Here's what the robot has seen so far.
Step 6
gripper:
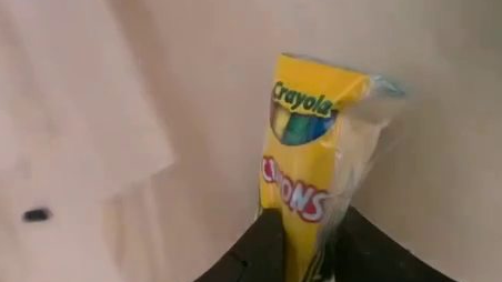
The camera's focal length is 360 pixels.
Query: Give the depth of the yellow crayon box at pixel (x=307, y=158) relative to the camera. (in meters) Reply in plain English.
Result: The scene depth at the yellow crayon box at pixel (x=307, y=158) is 0.086 m.
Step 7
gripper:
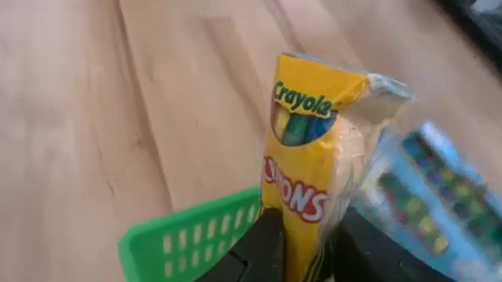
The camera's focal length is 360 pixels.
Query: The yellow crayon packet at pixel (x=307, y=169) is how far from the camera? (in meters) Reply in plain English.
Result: From the look of it, the yellow crayon packet at pixel (x=307, y=169) is 0.086 m from the camera.
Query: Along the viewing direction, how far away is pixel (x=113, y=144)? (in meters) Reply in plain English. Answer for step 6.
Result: The distance between the camera and pixel (x=113, y=144) comes out to 0.145 m.
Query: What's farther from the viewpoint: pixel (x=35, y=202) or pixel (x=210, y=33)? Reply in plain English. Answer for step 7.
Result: Between pixel (x=35, y=202) and pixel (x=210, y=33), the greater distance from the camera belongs to pixel (x=210, y=33).
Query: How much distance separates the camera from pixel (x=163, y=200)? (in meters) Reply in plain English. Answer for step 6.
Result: In camera coordinates, pixel (x=163, y=200) has a depth of 0.137 m.
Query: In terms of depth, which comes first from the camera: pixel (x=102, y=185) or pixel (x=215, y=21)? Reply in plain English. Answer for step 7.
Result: Comparing pixel (x=102, y=185) and pixel (x=215, y=21), the smaller distance from the camera belongs to pixel (x=102, y=185).
